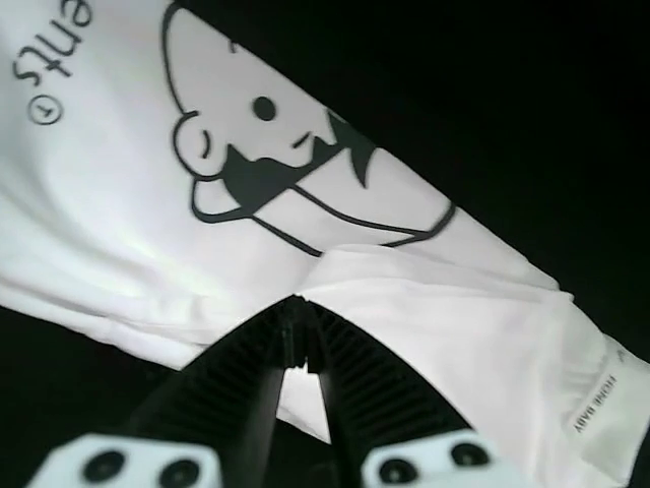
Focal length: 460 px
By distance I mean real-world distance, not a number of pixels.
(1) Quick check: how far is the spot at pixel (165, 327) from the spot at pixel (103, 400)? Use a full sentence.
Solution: The spot at pixel (165, 327) and the spot at pixel (103, 400) sit about 4.4 centimeters from each other.
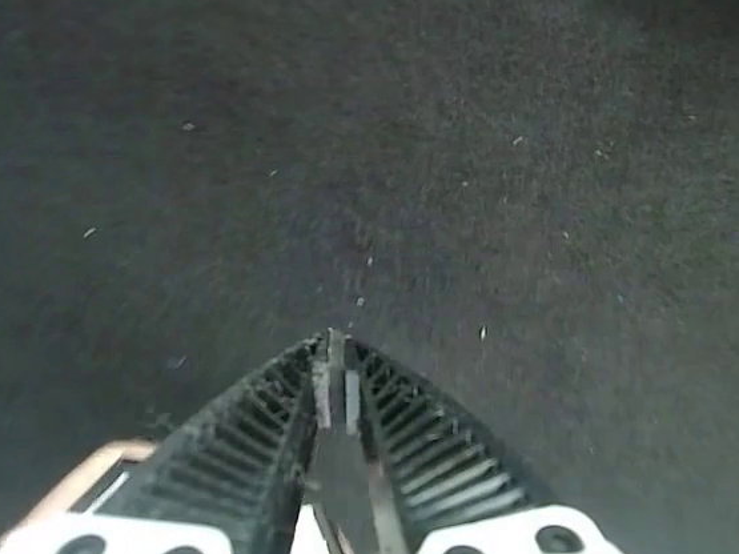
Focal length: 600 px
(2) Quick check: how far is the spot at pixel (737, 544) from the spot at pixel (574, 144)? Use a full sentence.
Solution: The spot at pixel (737, 544) and the spot at pixel (574, 144) sit about 17.0 centimeters from each other.
